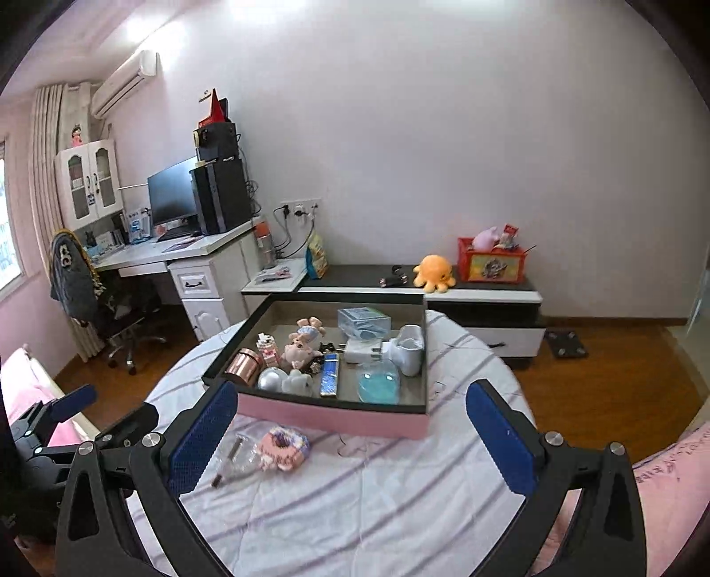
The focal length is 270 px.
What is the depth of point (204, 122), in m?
1.03
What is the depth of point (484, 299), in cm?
110.4
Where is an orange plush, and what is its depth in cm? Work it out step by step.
Pixel: (432, 271)
Endpoints: (434, 254), (434, 290)
Size in the image = 290 - 254 = 36 px
True size ≈ 15.9 cm
Distance from the camera = focal length * true size / size in the image = 270 * 15.9 / 36 = 119.2 cm
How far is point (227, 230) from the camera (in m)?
1.25
